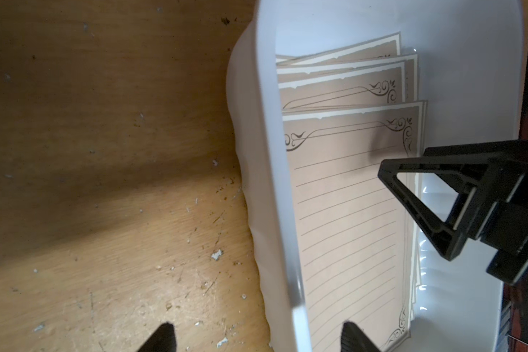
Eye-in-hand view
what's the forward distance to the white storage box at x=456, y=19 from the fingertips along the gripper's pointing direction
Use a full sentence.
Moving straight along its axis, the tool tip reaches the level of the white storage box at x=456, y=19 after 0.155 m.
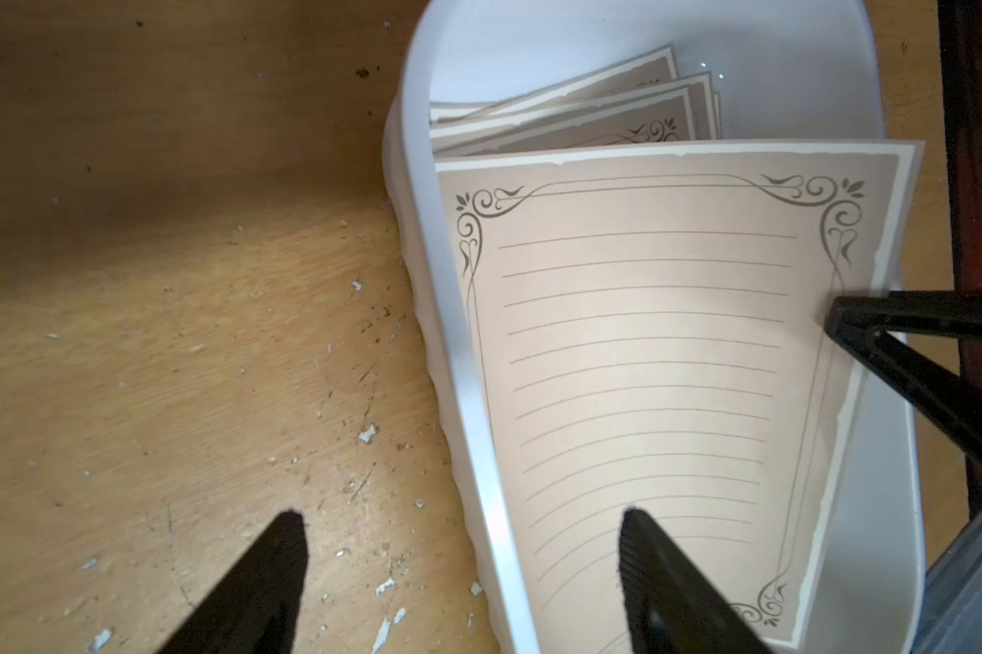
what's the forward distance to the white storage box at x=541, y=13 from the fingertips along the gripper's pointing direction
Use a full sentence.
Moving straight along its axis, the tool tip reaches the level of the white storage box at x=541, y=13 after 0.115 m.
